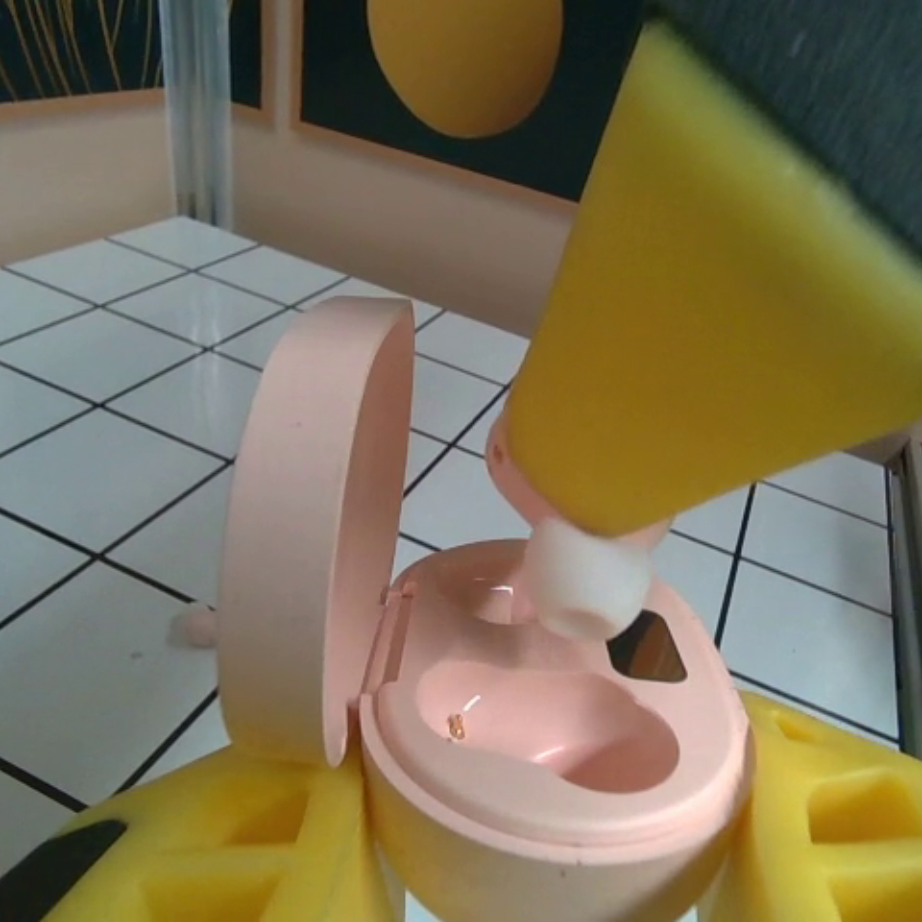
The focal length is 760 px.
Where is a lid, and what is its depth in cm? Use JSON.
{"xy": [310, 542], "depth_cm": 5.5}
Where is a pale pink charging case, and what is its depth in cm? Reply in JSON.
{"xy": [544, 782], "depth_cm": 6.4}
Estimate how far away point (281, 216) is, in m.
0.78
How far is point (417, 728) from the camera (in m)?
0.07
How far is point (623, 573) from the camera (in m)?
0.07
